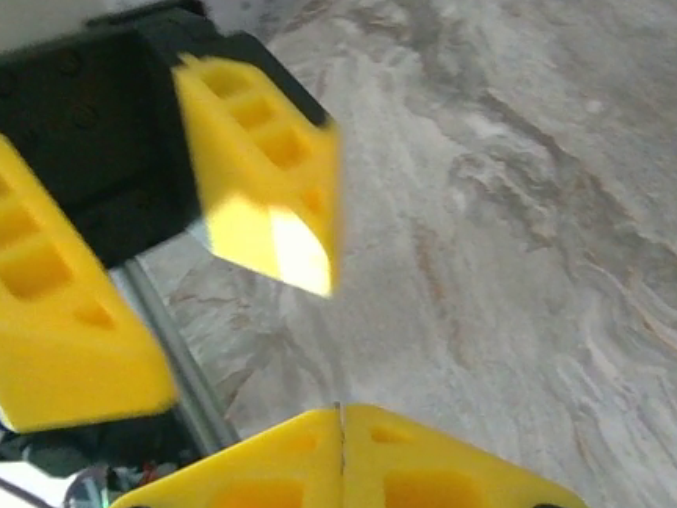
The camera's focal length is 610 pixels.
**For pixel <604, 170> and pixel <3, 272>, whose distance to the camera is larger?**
Pixel <604, 170>.

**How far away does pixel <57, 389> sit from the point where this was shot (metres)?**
0.114 m.

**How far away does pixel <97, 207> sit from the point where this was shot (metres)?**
0.157 m.

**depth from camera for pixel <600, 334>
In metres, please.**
0.376 m.

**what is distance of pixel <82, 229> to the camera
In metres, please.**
0.156 m.

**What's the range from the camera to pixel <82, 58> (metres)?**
0.143 m.

